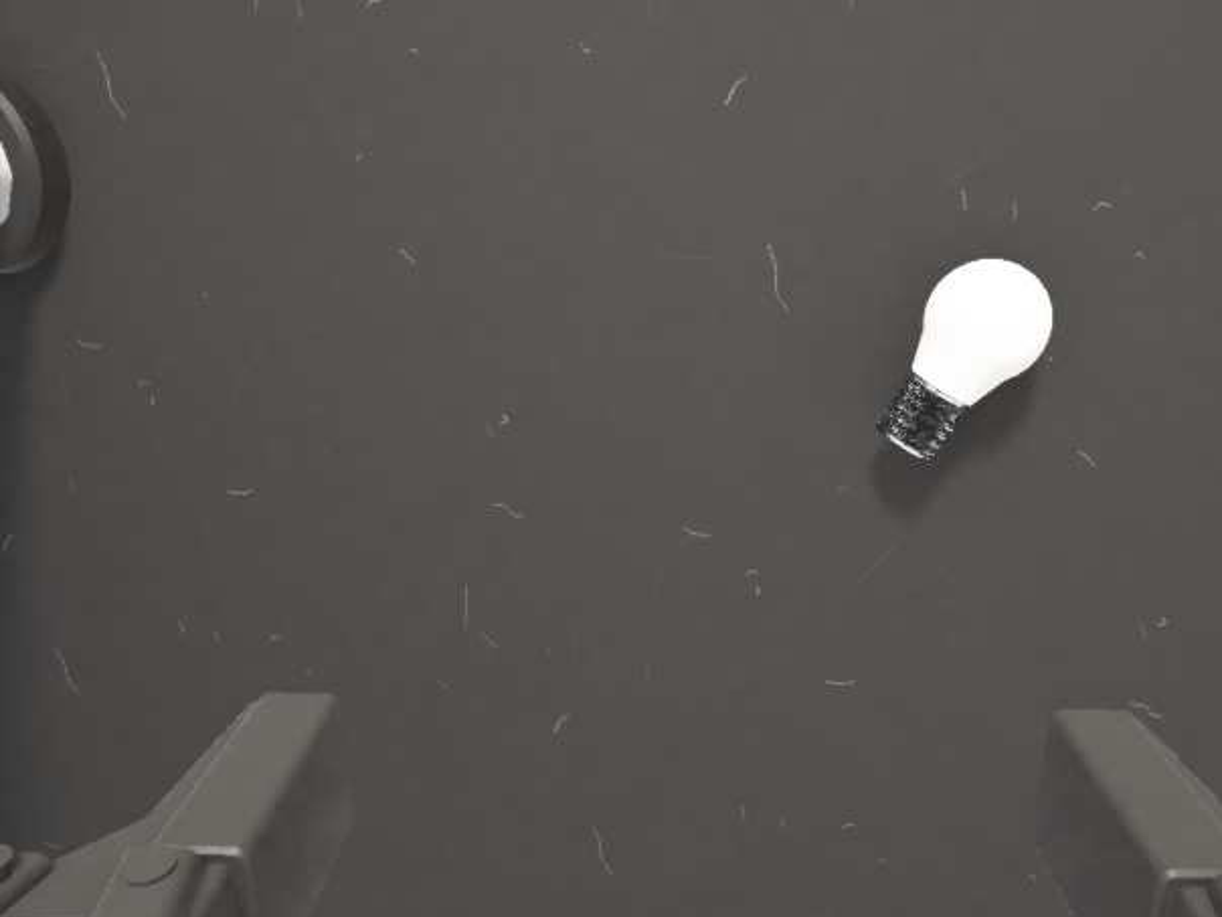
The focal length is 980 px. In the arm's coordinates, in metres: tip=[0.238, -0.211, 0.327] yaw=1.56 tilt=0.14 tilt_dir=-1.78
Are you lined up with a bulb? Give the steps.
Bulb: pixel (968, 349)
Where the gripper would land: (774, 356)
Offset right in the image: about 0.069 m
Offset up in the image: about 0.013 m
Image right, in the arm's axes = (cos(yaw), sin(yaw)) = (cos(1.56), sin(1.56)) = (0.011, 1.000)
Image up, in the arm's axes = (-sin(yaw), cos(yaw)) = (-1.000, 0.011)
Move = offset right * image right + offset up * image up = 0.069 * (0.011, 1.000) + 0.013 * (-1.000, 0.011) = (-0.012, 0.069) m
Goal = tip + move = (0.238, -0.211) + (-0.012, 0.069) = (0.226, -0.142) m
Distance to move = sqrt((-0.012)^2 + 0.069^2) = 0.070 m
Lined up (within 0.02 m)? 0.070 >= 0.02, so no
